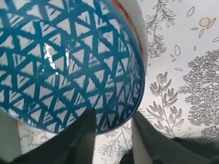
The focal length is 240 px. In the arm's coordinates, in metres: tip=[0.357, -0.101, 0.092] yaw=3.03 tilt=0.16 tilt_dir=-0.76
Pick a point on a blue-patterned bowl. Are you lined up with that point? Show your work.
Blue-patterned bowl: pixel (41, 35)
Going straight down, the gripper lands at: (113, 110)
Gap right in the picture ≈ -0.059 m
Gap up in the picture ≈ 0.023 m
Picture right, in the arm's axes = (cos(yaw), sin(yaw)) = (cos(3.03), sin(3.03)) = (-0.994, 0.111)
Picture up, in the arm's axes = (-sin(yaw), cos(yaw)) = (-0.111, -0.994)
Move = gap right × picture right + gap up × picture up = -0.059 × (-0.994, 0.111) + 0.023 × (-0.111, -0.994) = (0.056, -0.029) m
New position = tip + move = (0.357, -0.101) + (0.056, -0.029) = (0.413, -0.130) m
Distance to move = √(0.056² + (-0.029)²) = 0.063 m
Lined up (within 0.02 m)? 0.063 ≥ 0.02, so no
